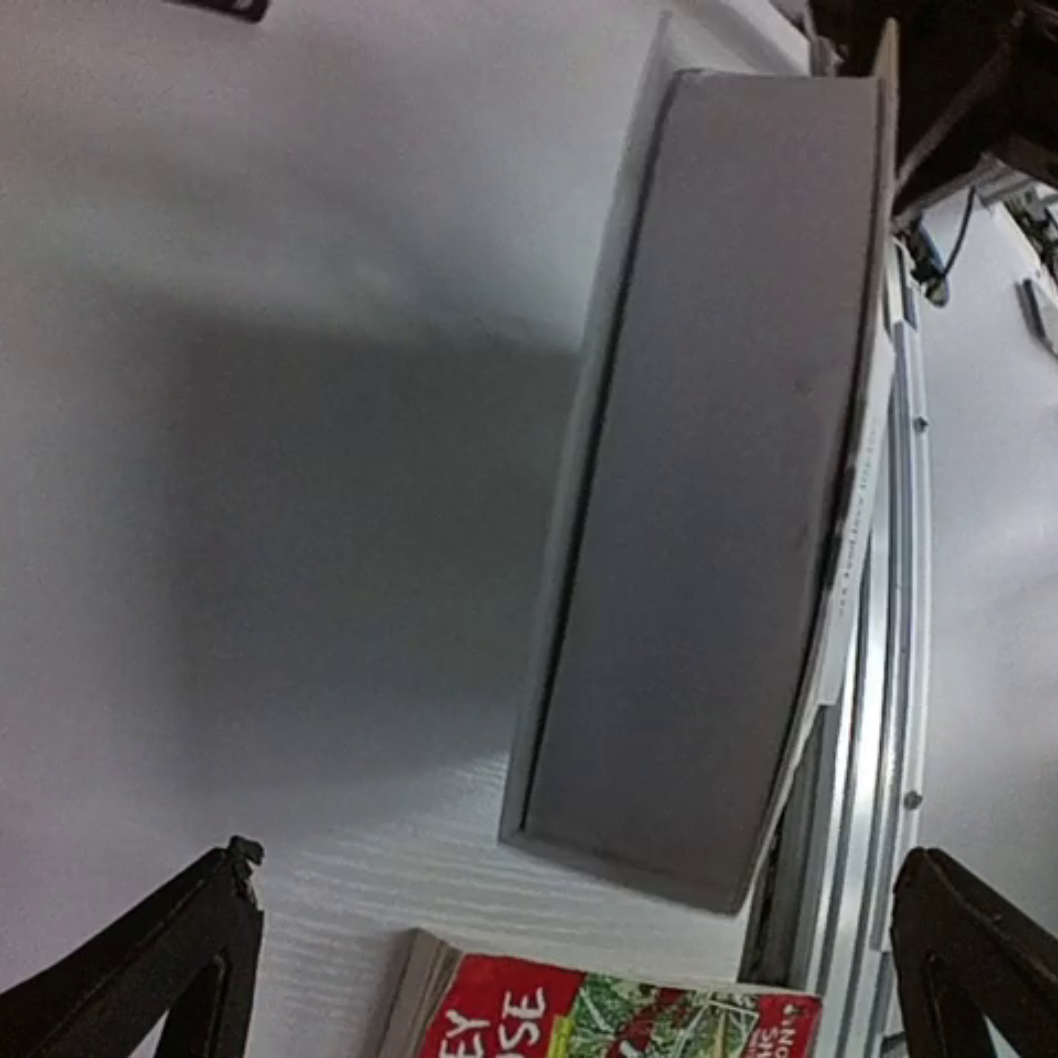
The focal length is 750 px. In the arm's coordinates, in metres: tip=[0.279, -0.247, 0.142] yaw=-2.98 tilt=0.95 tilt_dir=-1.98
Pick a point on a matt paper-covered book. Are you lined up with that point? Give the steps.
Matt paper-covered book: pixel (466, 1003)
Where the gripper would land if it went straight down: (297, 811)
Offset right in the image ~ 0.046 m
Offset up in the image ~ -0.059 m
Image right, in the arm's axes = (cos(yaw), sin(yaw)) = (cos(-2.98), sin(-2.98)) = (-0.987, -0.161)
Image up, in the arm's axes = (-sin(yaw), cos(yaw)) = (0.161, -0.987)
Move = offset right * image right + offset up * image up = 0.046 * (-0.987, -0.161) + (-0.059) * (0.161, -0.987) = (-0.055, 0.051) m
Goal = tip + move = (0.279, -0.247) + (-0.055, 0.051) = (0.224, -0.196) m
Distance to move = sqrt((-0.055)**2 + 0.051**2) = 0.075 m
Lined up (within 0.02 m)? 0.075 >= 0.02, so no
